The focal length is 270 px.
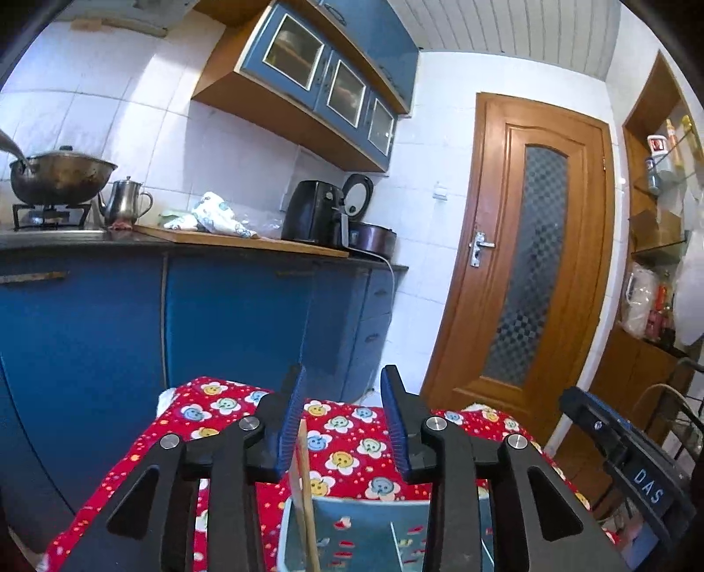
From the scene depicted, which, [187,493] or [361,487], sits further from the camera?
[361,487]

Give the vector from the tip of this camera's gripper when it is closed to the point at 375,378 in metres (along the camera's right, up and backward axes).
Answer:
(0.184, -0.440, -1.489)

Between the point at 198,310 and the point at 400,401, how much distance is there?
53.9 cm

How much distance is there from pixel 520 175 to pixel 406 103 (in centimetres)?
78.4

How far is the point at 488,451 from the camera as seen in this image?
0.210ft

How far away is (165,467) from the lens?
52mm

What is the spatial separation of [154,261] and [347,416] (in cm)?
42.8

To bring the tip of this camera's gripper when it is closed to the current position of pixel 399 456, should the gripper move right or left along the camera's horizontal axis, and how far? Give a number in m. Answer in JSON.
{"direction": "right", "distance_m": 0.017}

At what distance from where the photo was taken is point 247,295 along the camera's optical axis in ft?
2.046

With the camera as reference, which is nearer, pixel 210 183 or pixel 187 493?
pixel 187 493

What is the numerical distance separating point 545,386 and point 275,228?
149.7 cm

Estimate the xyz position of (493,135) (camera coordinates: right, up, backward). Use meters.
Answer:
(0.805, 0.902, -1.117)

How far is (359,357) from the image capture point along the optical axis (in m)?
1.308

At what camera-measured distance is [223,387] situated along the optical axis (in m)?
0.372

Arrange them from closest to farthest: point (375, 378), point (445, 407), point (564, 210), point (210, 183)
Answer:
point (210, 183) → point (564, 210) → point (445, 407) → point (375, 378)

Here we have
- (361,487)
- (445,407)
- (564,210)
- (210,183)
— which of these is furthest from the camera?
(445,407)

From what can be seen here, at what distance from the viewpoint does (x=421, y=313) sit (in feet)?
4.770

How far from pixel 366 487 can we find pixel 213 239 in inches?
19.08

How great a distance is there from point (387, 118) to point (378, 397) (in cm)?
166.5

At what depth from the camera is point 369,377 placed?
59.82 inches

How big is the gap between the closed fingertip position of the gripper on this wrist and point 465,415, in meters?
0.393

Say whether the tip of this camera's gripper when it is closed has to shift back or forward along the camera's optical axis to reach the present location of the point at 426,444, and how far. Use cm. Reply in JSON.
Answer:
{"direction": "back", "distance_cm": 5.7}

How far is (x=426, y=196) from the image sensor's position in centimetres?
138.4

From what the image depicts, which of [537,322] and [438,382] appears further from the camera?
[438,382]

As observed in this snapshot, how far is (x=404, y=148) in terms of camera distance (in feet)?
4.634

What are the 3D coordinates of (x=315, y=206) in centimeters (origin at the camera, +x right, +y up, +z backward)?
(-12.5, 38.3, -105.0)

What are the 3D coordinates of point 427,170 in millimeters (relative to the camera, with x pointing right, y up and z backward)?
(459, 739, -1362)
